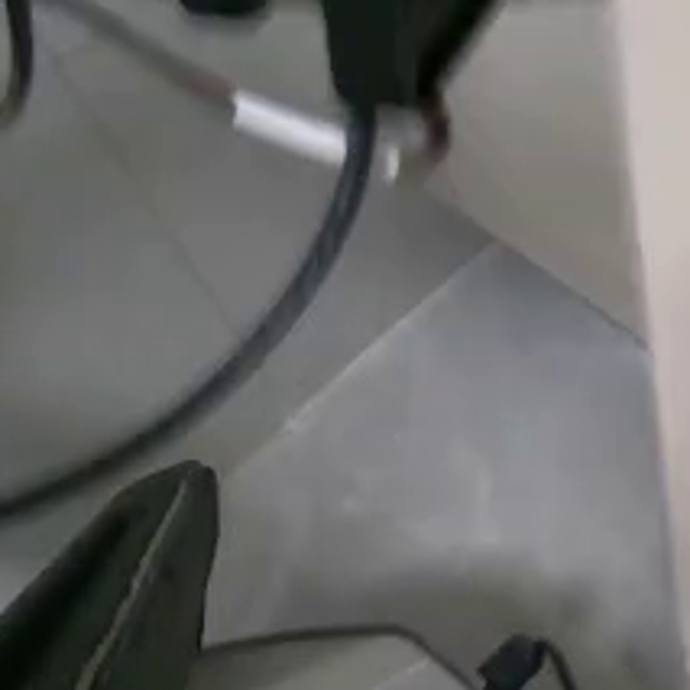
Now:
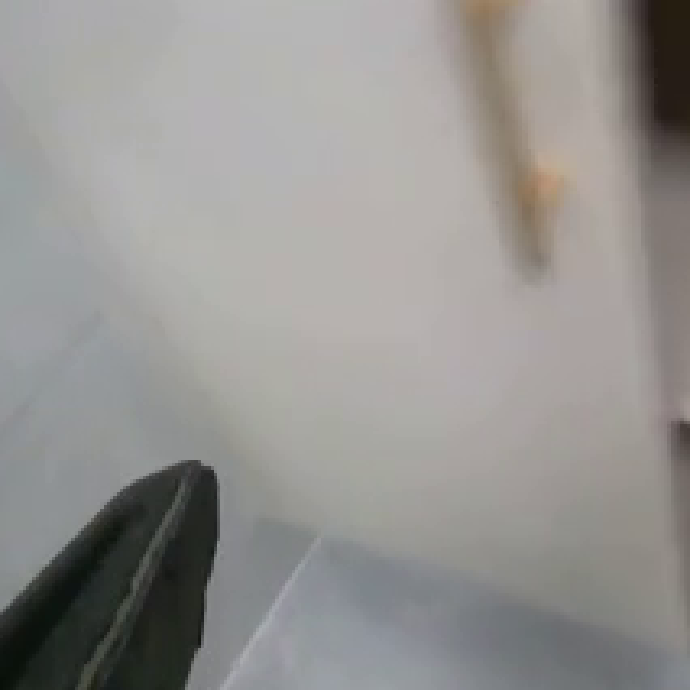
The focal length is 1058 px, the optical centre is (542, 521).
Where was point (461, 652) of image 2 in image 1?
[590, 404]
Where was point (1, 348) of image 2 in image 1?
out of view
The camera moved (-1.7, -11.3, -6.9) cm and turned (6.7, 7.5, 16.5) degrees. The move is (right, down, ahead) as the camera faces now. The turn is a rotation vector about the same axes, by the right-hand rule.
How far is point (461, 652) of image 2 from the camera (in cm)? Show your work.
Match in image 1: (590, 404)
Lens distortion: small
Without the rotation = (590, 404) rotated by (-6.7, -7.5, -16.5) degrees = (436, 538)
Shift in y = 538 − 652 = -114 px
Pixels from centre = 538 − 521 = 17 px
Depth = (focal length × move down − pixels from centre × move ahead) / shift = (1058 × (-11.3) − 17 × (-6.9)) / (-114) = (-11955.4 − (-117.3)) / (-114) = -11838.1 / (-114) = 103.8 cm
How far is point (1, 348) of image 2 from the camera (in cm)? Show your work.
Match in image 1: out of view, so can't triangulate
Depth by eye ≈ 71.9 cm
